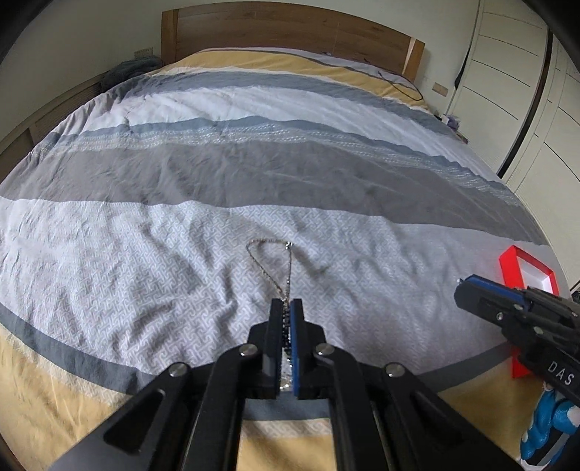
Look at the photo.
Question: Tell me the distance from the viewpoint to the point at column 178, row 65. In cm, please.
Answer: 84.1

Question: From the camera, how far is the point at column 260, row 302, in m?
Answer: 0.172

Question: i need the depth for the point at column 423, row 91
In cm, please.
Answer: 136.8

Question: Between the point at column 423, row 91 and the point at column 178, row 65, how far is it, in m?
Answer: 1.794

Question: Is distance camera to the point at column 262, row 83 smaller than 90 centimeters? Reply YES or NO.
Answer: YES

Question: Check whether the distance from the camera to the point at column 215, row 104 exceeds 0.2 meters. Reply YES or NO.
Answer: YES

